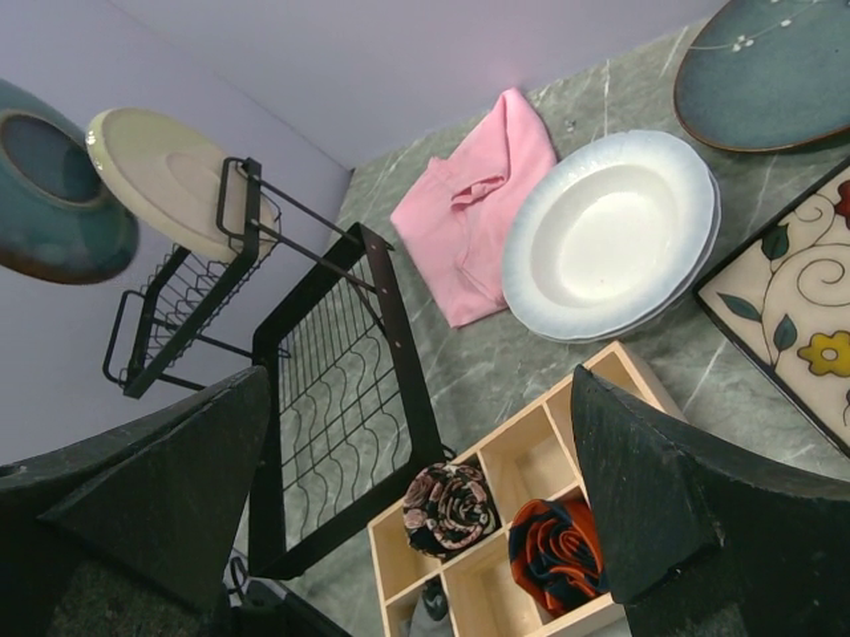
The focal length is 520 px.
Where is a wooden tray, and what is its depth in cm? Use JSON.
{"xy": [526, 458], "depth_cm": 48.3}
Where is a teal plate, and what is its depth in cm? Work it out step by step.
Position in the image: (67, 232)
Opposite edges: (69, 121), (69, 283)
Apparent size = 283 - 121 = 162 px
Physical size: about 15.3 cm
Distance from the camera = focal length * physical size / apparent size = 520 * 15.3 / 162 = 49.1 cm
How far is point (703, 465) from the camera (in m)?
0.08
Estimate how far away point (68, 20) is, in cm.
75.2
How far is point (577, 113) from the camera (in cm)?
62.9
